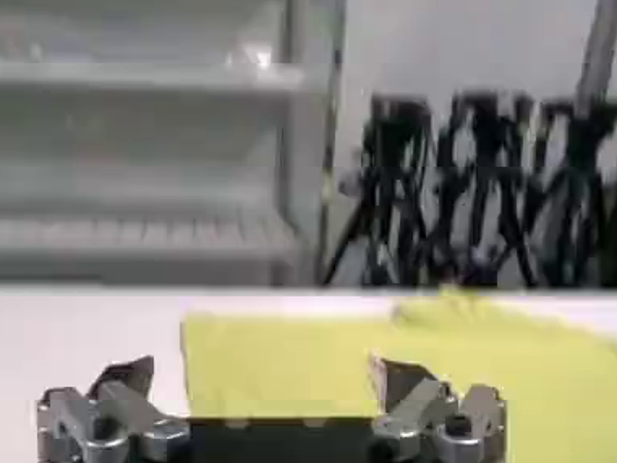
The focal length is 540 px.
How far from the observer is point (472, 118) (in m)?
1.466

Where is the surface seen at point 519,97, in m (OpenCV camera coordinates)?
(0.531, -0.342, 1.457)

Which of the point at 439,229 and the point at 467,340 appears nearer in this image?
the point at 467,340

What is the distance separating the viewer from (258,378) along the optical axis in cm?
52.4

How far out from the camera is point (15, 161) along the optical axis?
1355mm

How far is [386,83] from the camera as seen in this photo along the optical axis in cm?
175.8

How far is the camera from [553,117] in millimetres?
1622

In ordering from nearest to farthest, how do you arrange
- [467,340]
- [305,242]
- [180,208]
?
[467,340] → [305,242] → [180,208]

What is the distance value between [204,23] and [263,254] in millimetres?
702

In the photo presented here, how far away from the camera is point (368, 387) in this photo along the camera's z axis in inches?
20.74

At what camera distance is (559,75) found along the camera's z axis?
1.917 meters

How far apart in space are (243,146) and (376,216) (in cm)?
42.3

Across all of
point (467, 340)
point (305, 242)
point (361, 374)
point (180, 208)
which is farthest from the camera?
point (180, 208)

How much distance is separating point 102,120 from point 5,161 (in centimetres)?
28.6

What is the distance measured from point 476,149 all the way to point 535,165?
0.294 meters

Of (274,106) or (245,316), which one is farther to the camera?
(274,106)

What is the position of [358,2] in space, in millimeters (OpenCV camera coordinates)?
(147, -699, 1672)

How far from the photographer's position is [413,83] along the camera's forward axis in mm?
1785

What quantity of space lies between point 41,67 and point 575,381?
1006mm

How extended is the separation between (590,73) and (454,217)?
89.9 centimetres

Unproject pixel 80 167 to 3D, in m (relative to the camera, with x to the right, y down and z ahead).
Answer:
(-0.628, -0.177, 1.402)

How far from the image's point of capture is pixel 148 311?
0.643 m

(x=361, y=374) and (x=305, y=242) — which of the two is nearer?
(x=361, y=374)
